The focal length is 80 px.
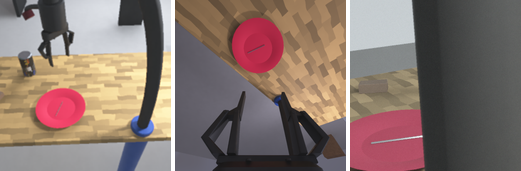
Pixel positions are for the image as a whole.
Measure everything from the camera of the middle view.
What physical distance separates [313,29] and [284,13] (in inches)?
5.10

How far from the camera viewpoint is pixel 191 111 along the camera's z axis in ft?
5.200

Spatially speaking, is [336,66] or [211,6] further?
[336,66]

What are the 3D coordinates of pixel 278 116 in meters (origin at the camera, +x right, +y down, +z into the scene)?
(0.367, 0.637, 1.705)

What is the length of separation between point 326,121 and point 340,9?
2.544ft

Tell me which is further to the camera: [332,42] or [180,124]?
[180,124]

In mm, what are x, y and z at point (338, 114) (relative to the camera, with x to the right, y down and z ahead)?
(618, 230, 655)

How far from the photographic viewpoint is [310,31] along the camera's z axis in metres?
0.328

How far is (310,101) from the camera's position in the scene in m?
0.562

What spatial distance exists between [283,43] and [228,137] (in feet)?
8.729

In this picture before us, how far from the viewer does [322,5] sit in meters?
0.284

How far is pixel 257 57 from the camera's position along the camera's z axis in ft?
1.254

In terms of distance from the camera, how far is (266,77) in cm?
45.1

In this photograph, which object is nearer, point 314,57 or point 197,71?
point 314,57

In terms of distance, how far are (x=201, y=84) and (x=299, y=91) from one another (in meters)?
1.316

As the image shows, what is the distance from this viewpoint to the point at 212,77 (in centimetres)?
115.5

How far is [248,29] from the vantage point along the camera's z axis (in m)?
0.313
